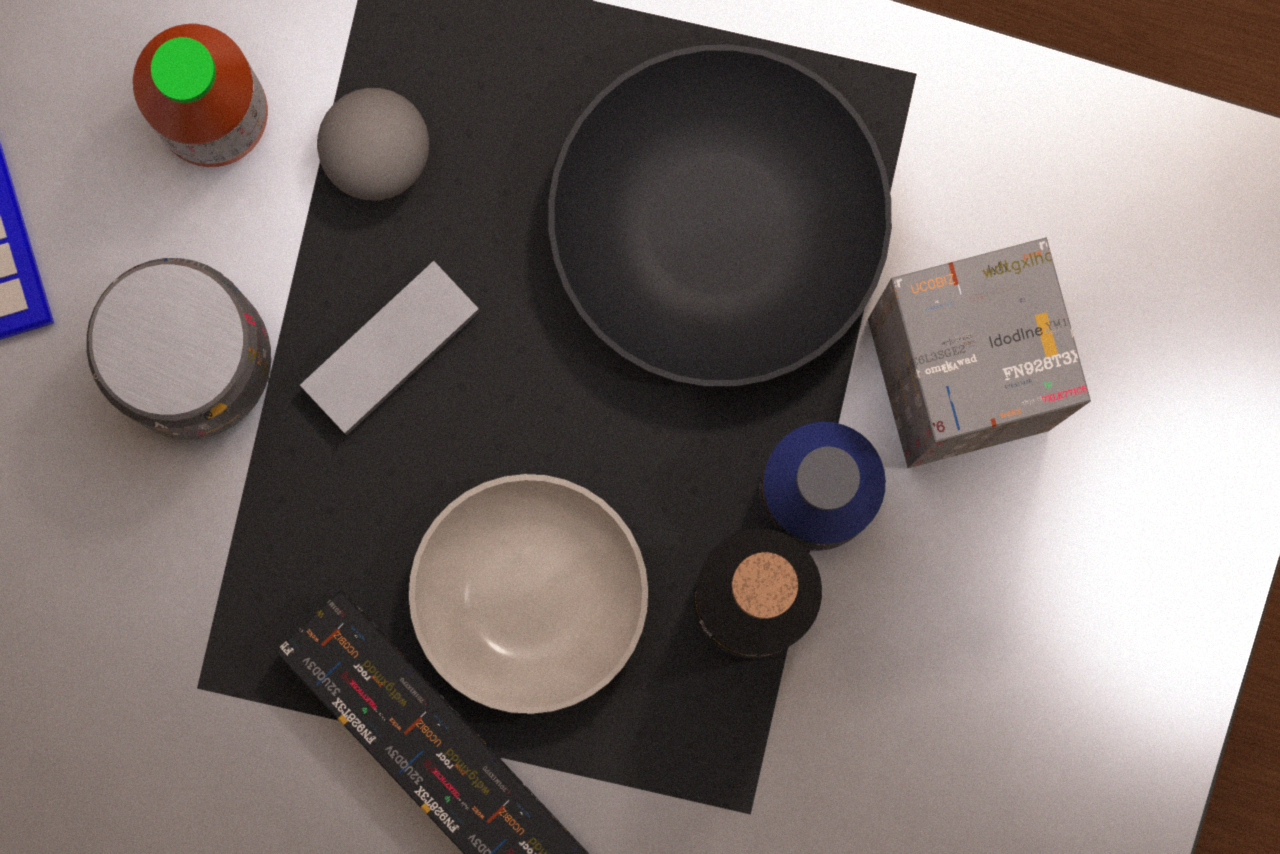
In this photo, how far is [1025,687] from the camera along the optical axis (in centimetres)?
231.0

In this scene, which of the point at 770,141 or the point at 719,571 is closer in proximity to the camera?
the point at 719,571

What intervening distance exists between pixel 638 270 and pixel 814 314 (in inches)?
3.68

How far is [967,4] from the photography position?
123.89 inches

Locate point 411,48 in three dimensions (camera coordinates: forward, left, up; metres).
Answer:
(2.331, 0.117, 0.194)

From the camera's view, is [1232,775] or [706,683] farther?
[1232,775]

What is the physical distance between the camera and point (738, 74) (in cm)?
230.3

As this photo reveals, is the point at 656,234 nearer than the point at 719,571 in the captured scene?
No

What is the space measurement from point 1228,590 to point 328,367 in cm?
47.1

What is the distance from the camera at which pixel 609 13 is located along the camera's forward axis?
2.332m

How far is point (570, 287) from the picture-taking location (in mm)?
2279

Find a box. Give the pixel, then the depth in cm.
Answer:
(977,352), 210.6 cm

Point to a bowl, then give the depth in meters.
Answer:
(720, 215), 2.321 meters

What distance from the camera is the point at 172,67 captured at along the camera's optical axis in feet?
7.143

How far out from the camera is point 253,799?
2306 millimetres

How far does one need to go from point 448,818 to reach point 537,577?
0.436ft

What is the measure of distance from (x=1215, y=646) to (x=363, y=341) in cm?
46.0

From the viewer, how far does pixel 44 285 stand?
7.621ft

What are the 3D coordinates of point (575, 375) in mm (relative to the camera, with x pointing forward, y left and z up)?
(2320, 33, 26)
